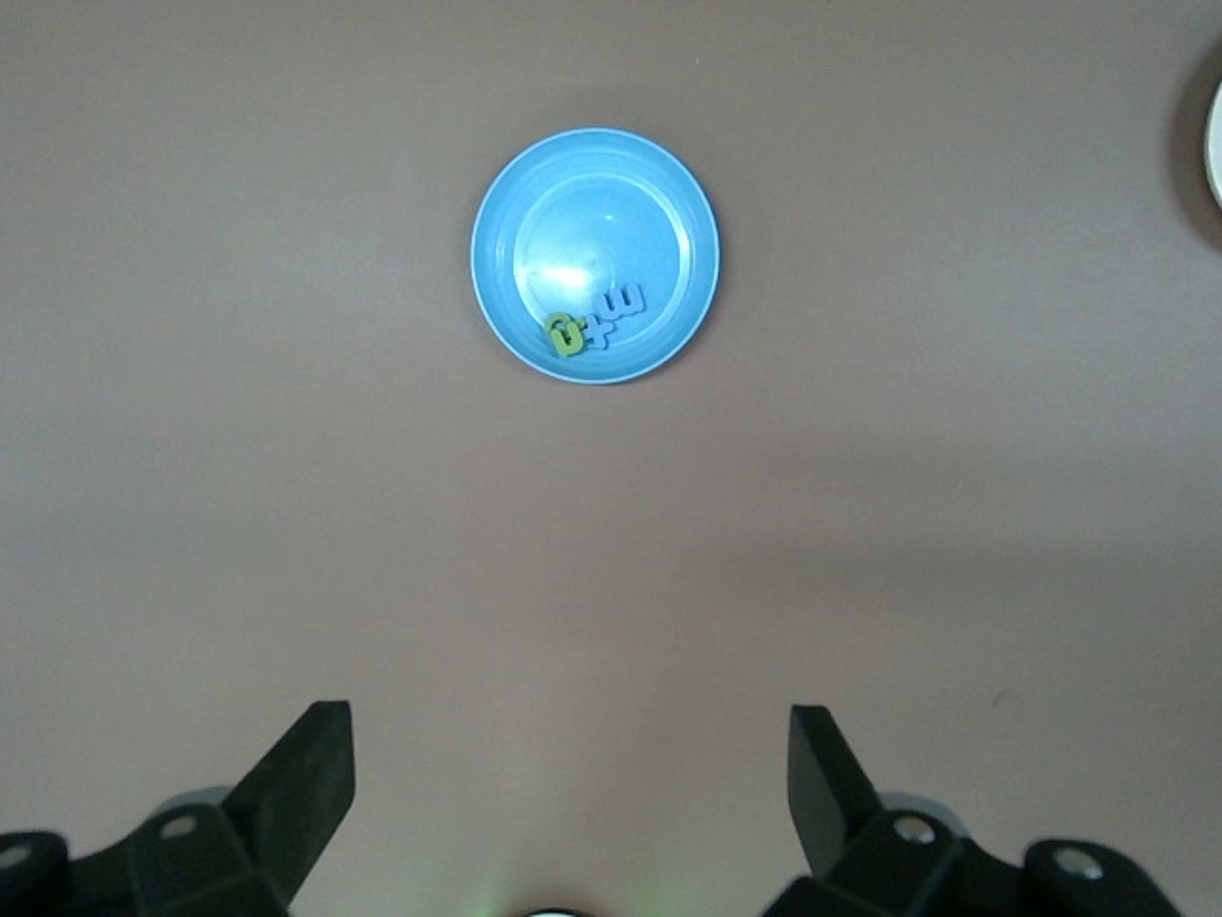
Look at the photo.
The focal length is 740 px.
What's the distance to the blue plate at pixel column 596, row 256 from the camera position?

61.0 cm

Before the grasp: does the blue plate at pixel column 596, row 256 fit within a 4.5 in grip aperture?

no

